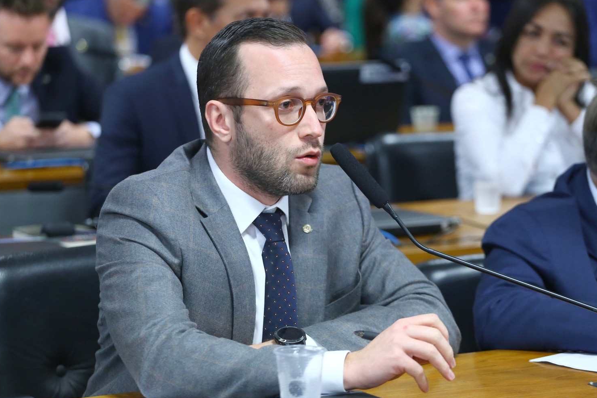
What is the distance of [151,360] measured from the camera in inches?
102

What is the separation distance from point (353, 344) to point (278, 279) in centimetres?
27

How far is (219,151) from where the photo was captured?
10.9 ft

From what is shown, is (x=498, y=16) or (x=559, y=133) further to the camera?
(x=498, y=16)

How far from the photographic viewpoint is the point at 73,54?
34.1 ft

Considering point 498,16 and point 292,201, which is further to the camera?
point 498,16

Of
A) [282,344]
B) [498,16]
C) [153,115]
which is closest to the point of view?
[282,344]

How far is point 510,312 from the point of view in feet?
10.9

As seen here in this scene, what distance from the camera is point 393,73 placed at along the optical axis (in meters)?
7.70

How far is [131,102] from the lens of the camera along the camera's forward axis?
19.2 ft

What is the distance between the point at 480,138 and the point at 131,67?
498 cm

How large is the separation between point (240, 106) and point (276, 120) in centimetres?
9

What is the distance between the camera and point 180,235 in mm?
2989

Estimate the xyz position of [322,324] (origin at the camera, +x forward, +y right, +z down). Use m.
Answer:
(3.10, 0.04, 0.24)

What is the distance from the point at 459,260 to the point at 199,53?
337cm

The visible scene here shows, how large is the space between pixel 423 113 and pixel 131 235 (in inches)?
234

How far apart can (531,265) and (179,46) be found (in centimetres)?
573

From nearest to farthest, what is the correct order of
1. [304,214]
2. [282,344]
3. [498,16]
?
[282,344] < [304,214] < [498,16]

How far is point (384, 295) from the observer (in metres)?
3.40

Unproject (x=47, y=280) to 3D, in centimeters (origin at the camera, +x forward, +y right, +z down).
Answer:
(338, -51, 17)

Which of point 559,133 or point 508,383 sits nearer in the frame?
point 508,383

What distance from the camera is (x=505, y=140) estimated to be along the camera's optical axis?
6587mm

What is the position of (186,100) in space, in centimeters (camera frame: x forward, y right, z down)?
(596, -40, -36)
